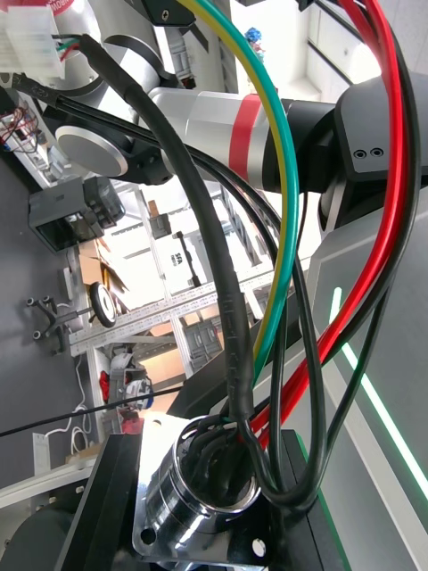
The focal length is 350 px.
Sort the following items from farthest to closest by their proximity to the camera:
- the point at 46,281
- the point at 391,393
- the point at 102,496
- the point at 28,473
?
the point at 46,281 → the point at 28,473 → the point at 391,393 → the point at 102,496

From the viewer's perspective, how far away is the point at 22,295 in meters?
2.15

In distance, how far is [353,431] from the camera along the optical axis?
167 millimetres

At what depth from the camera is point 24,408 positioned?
75.22 inches

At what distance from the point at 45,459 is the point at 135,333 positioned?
1071 mm

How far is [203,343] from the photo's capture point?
3.02 meters

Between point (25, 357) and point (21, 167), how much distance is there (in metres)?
1.40

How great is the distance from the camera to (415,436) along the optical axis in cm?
15.3

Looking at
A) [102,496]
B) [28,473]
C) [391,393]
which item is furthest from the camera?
[28,473]

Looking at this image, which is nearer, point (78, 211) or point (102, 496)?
point (102, 496)

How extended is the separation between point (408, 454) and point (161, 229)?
3.17 m

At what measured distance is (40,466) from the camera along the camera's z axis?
6.874 feet

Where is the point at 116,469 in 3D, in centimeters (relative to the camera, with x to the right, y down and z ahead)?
(-2.5, 4.9, 9.2)

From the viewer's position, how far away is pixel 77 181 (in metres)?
2.74

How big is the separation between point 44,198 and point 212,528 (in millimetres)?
2976

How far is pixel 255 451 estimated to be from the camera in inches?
3.50

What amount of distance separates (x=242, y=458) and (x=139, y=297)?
315.3 centimetres

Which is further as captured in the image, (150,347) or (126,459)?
(150,347)

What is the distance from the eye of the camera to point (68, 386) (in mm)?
2514

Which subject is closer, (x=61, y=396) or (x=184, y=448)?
(x=184, y=448)

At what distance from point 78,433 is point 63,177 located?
6.595 ft

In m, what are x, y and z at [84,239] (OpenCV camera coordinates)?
(-1.085, -0.383, 2.991)

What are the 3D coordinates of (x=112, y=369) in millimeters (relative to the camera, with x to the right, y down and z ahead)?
(-810, 706, 2879)
